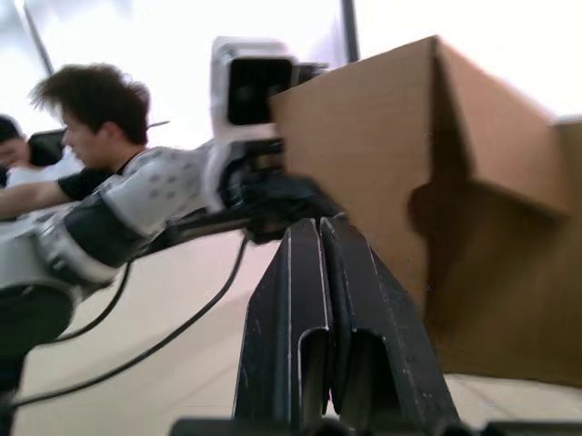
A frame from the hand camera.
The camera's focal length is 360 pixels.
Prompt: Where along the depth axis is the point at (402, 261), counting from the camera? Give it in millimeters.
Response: Around 101 mm

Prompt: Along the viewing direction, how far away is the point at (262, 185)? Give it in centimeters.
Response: Around 18.4 cm

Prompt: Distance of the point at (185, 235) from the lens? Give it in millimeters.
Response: Around 188 mm

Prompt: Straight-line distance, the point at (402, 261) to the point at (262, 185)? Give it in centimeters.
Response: Around 9.9 cm

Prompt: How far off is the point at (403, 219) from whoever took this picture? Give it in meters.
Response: Around 0.101 m

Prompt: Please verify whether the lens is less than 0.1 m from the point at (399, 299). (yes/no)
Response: Yes

